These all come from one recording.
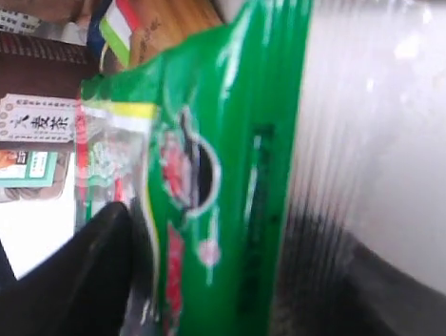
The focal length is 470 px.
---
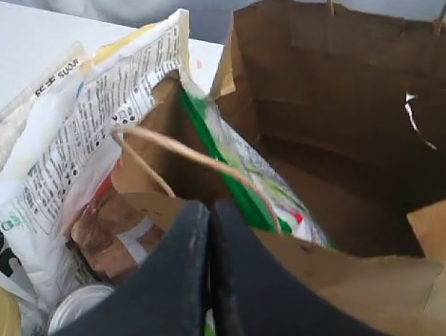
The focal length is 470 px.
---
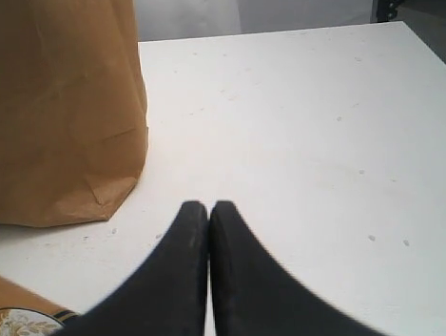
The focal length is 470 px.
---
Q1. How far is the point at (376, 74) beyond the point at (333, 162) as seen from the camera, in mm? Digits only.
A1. 128

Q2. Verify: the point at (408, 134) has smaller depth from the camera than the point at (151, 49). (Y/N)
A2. Y

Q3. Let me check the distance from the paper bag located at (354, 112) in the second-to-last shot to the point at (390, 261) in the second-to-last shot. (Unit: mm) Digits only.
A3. 212

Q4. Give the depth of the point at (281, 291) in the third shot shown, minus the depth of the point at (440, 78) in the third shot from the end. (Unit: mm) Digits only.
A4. -73

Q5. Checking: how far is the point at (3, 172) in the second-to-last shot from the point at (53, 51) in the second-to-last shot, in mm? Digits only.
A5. 535

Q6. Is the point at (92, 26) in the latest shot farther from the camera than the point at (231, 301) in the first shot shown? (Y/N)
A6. Y

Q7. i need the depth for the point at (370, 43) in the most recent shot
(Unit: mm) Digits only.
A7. 624

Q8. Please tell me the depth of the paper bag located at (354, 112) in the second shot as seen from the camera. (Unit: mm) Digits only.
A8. 434

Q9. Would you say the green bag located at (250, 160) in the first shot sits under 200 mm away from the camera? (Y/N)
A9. Y

